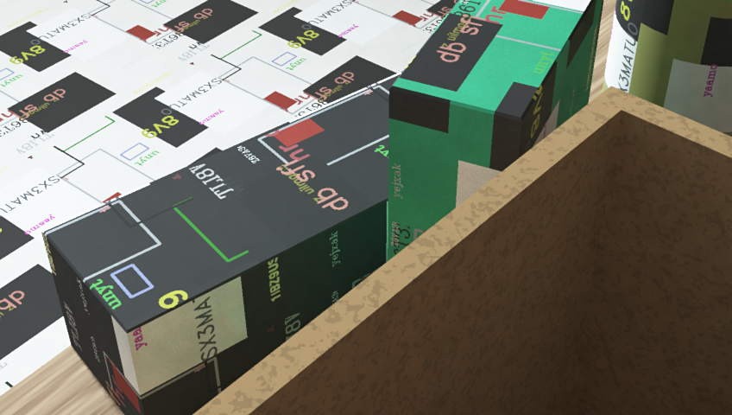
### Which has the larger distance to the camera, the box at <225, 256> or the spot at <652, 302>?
The box at <225, 256>

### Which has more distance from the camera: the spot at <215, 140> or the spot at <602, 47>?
The spot at <215, 140>

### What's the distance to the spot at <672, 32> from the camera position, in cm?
43.1 cm

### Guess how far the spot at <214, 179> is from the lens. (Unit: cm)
45.7 cm

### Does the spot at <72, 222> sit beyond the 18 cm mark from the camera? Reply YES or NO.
YES

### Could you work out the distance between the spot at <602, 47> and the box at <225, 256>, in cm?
33.3 cm

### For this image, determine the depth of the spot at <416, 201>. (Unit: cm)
34.6 cm

